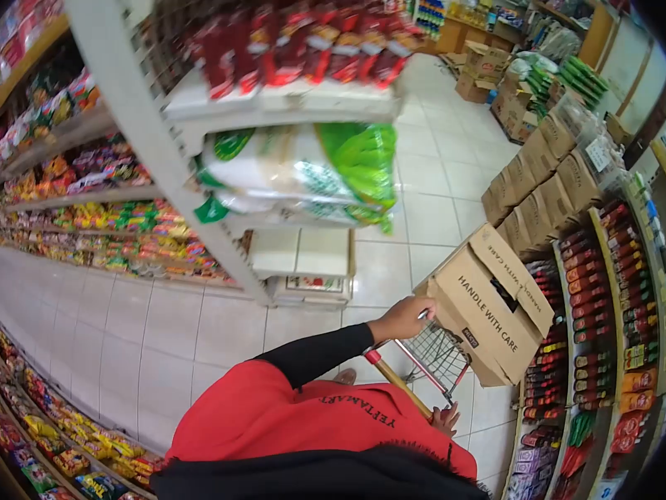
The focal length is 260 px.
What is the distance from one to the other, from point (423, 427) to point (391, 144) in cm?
52.0

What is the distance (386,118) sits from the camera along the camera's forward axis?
30.0 cm

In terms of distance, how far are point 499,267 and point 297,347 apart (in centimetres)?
69.2

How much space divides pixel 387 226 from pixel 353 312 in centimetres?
97.1

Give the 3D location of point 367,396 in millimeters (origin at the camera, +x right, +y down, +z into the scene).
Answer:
(39, 160, 245)

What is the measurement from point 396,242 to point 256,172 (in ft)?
4.024

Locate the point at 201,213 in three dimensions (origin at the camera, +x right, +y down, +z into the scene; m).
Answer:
(-0.271, -0.075, 0.475)

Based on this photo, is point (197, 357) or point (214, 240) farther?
point (197, 357)

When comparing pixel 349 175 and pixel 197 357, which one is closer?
pixel 349 175

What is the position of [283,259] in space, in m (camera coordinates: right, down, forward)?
(-0.170, 0.033, 0.875)

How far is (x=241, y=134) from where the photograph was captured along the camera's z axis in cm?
42.1

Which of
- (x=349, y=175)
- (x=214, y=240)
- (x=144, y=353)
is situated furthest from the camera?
(x=144, y=353)

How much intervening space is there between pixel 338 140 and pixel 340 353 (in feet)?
1.232

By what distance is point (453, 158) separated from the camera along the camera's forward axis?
2.042m

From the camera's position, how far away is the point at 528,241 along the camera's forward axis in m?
1.230

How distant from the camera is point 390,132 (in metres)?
0.522

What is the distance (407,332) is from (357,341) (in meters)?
0.086

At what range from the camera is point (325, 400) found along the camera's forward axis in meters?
0.242

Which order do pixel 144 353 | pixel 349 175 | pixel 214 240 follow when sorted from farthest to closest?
pixel 144 353, pixel 214 240, pixel 349 175

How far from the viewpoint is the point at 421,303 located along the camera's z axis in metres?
0.435

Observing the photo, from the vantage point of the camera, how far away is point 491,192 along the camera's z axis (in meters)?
1.591

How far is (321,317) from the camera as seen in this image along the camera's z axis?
4.630 ft

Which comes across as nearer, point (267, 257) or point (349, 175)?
point (349, 175)
